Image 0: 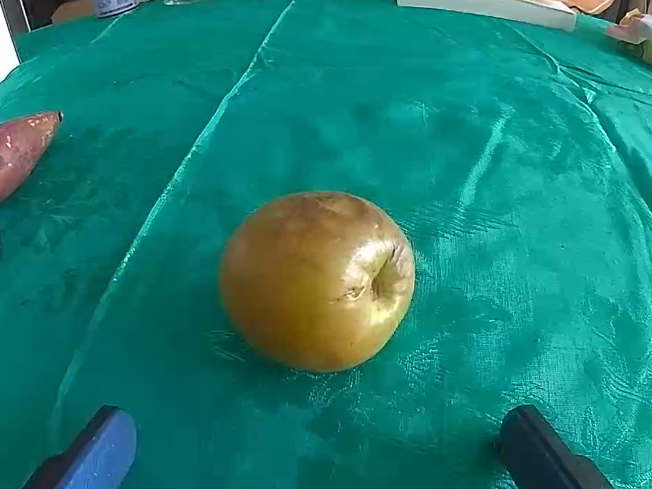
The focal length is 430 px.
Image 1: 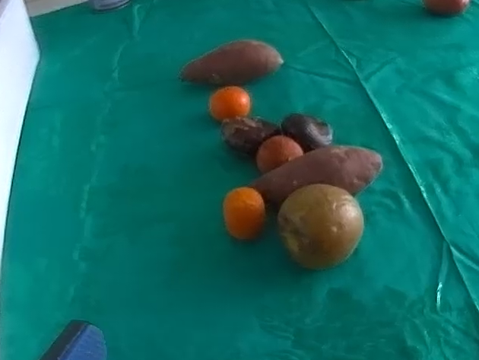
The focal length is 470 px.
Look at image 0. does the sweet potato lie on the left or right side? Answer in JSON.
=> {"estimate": "left"}
